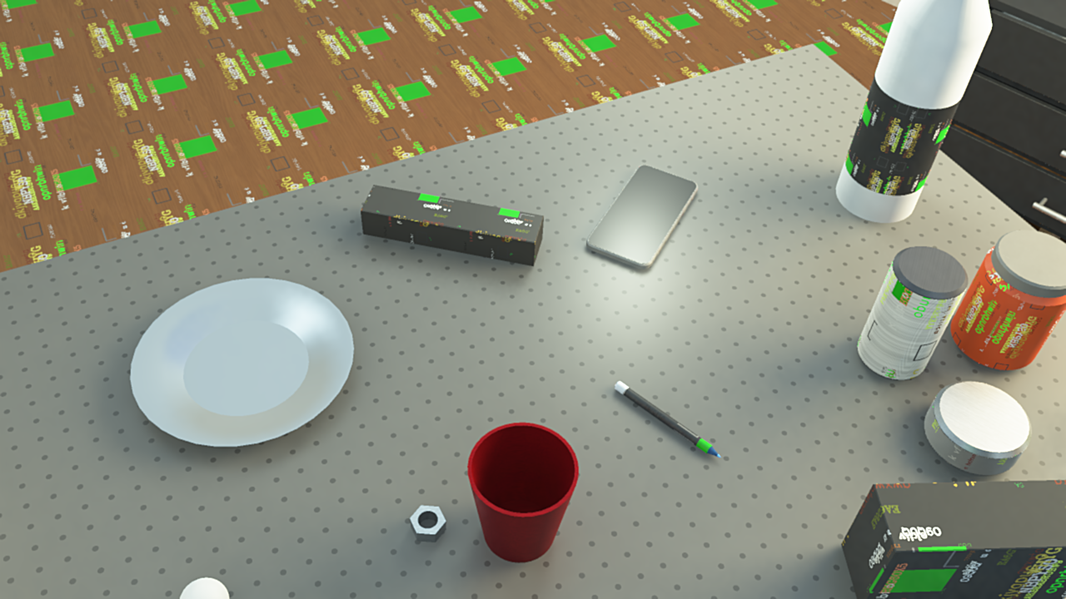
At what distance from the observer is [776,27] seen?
2933mm

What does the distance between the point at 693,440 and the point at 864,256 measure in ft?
1.074

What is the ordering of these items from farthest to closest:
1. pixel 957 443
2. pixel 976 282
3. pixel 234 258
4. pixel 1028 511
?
pixel 234 258, pixel 976 282, pixel 957 443, pixel 1028 511

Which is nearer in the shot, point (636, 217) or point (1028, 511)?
point (1028, 511)

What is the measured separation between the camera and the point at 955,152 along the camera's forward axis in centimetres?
203.7

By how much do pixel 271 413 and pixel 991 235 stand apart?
2.586 feet

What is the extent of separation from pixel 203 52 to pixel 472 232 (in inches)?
77.75

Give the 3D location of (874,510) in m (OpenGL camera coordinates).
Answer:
(0.262, -0.162, -0.776)

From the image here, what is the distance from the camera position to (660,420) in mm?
920

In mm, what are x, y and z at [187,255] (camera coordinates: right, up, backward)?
(-355, 45, -1041)

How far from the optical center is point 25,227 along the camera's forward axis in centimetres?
224.5

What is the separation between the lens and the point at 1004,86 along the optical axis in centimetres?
189.6

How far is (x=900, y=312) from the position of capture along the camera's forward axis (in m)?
0.907

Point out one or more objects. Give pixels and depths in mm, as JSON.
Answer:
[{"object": "jar", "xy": [1013, 300], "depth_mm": 916}, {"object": "plate", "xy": [241, 362], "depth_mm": 944}]

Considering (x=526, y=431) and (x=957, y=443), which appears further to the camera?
(x=957, y=443)

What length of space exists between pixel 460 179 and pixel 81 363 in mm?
439

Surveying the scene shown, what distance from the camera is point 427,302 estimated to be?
101.1 cm

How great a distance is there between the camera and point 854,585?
0.816 metres
